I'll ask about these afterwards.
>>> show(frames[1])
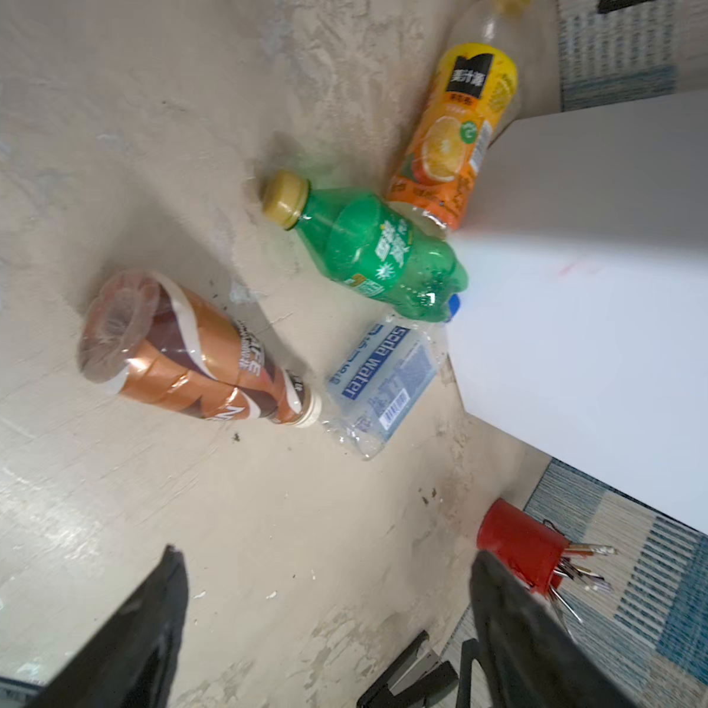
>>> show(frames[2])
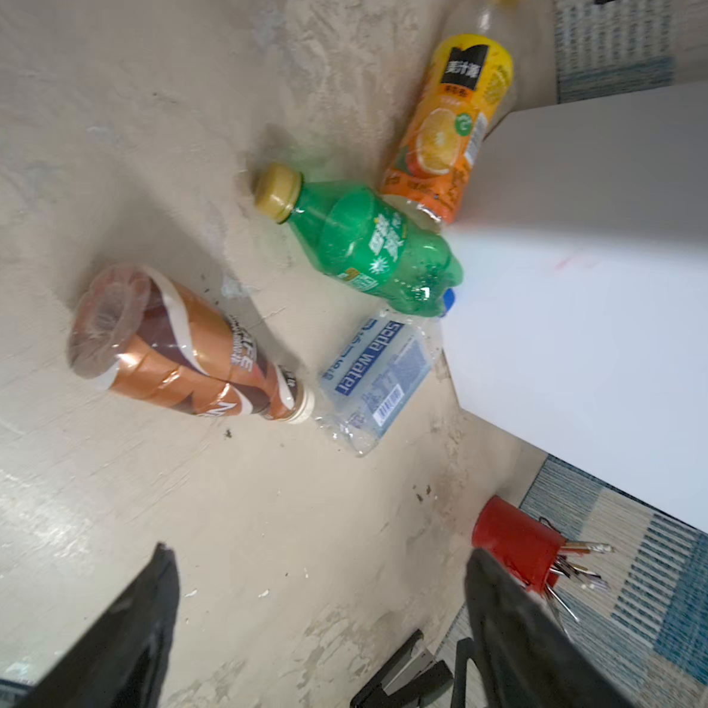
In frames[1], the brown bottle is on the left.
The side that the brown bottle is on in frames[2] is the left.
